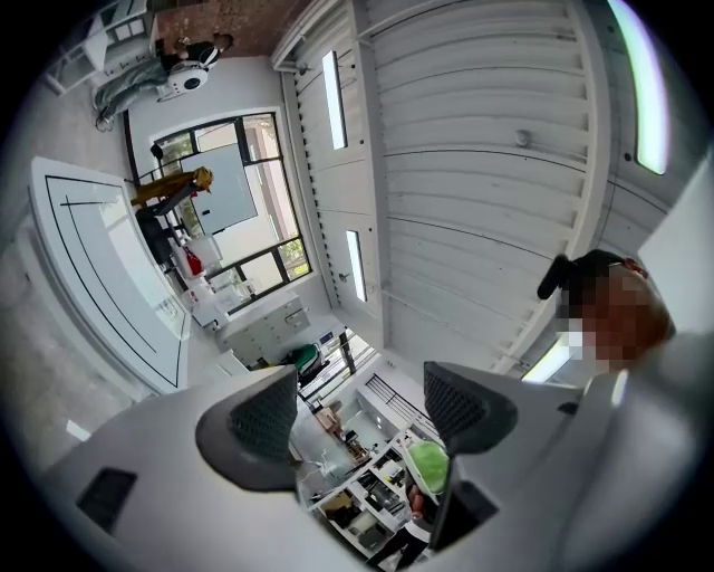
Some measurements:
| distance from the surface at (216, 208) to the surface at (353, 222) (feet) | 6.4 |
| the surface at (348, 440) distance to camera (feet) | 17.8 |
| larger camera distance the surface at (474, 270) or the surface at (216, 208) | surface at (216, 208) |
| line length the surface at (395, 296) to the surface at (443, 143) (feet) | 6.0 |
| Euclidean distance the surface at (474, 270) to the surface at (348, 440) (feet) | 25.6 |
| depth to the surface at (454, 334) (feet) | 6.3 |
